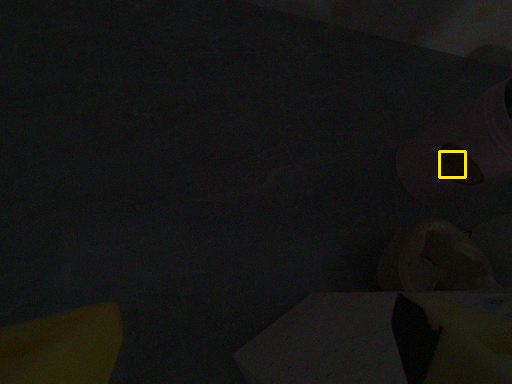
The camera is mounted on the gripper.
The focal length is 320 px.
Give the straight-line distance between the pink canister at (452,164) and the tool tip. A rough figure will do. ~14 in
